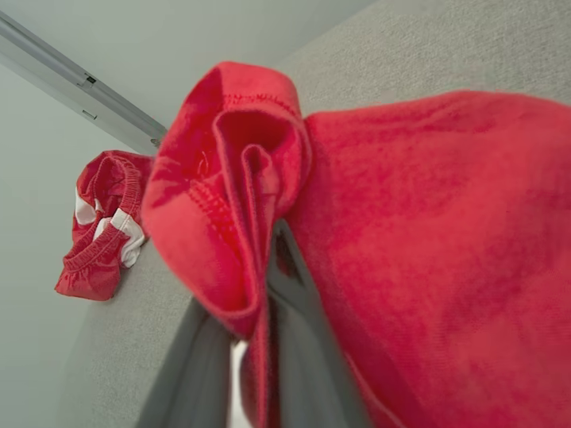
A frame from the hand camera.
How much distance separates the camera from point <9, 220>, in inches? Roughly 30.6 inches from the viewpoint.
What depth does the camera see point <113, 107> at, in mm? Estimated at 1014 millimetres.
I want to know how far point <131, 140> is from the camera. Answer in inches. Around 40.5 inches.
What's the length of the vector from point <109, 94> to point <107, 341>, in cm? Close to 80.3 centimetres.
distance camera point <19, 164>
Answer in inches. Maybe 31.8 inches.
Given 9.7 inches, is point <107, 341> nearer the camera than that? No
